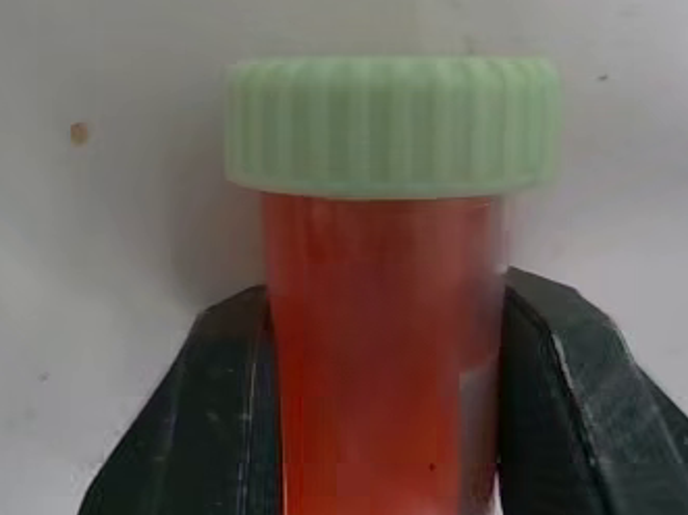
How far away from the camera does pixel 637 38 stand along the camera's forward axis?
10.0cm

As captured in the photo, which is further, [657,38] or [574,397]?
[657,38]

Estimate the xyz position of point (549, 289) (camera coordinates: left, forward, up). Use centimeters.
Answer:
(-2.2, 8.8, -0.3)

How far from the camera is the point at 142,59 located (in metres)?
0.091

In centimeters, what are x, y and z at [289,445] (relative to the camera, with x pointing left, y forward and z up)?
(0.6, 8.9, -2.0)

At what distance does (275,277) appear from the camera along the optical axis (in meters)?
0.085

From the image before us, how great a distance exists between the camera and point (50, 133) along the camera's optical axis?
0.302 feet

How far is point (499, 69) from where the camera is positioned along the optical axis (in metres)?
0.077

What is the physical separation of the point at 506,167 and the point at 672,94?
0.037m

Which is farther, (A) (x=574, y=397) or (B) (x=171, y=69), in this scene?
(B) (x=171, y=69)

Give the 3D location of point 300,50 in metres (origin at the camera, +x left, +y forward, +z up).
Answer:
(0.005, 0.093, 0.024)

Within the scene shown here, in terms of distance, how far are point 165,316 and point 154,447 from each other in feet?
0.115

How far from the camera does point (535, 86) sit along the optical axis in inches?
3.17

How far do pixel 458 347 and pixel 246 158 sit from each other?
0.028 m

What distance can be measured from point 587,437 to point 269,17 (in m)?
0.056

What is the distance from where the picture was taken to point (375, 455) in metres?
0.085

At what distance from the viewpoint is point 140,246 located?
0.098m

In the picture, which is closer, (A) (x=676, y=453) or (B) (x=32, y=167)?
(A) (x=676, y=453)

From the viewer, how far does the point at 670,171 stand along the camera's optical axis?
10.6cm
